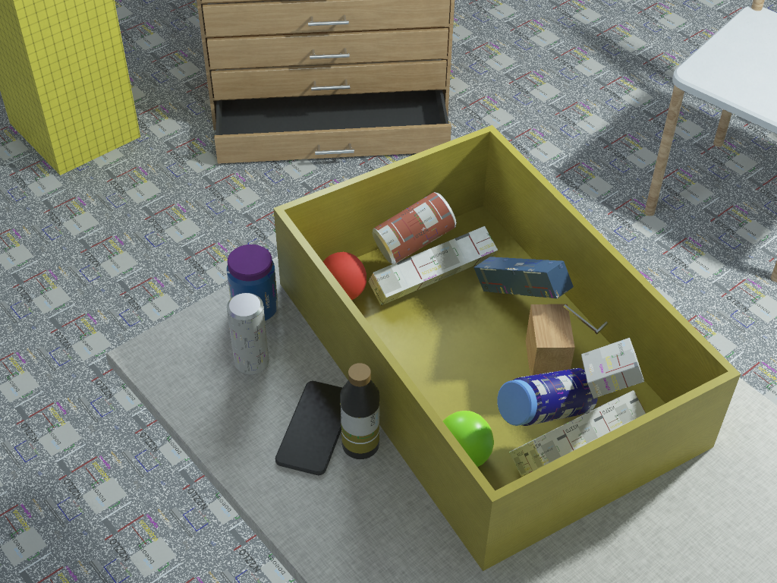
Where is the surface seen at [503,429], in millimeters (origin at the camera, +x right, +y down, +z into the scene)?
(168, 201, 1691)

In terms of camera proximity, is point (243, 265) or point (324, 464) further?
point (243, 265)

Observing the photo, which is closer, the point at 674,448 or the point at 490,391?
the point at 674,448

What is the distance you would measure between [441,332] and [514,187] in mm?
273

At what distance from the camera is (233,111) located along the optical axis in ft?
11.21

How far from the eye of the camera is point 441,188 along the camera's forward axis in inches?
75.61

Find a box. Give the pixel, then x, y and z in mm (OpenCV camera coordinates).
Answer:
(577, 433), at (257, 193, 1575)

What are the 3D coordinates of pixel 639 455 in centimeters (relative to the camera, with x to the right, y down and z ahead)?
(33.7, 22.0, 155.3)

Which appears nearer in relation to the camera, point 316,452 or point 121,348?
point 316,452

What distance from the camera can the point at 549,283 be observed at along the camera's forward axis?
67.55 inches

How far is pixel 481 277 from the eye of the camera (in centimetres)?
185.9

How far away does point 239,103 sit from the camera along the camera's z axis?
3445 millimetres

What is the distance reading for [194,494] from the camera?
254.1 centimetres

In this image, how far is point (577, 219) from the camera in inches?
68.92

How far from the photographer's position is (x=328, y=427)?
66.31 inches

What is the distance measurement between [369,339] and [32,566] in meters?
1.21

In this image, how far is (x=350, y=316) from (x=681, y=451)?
50.1 cm

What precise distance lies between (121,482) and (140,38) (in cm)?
167.7
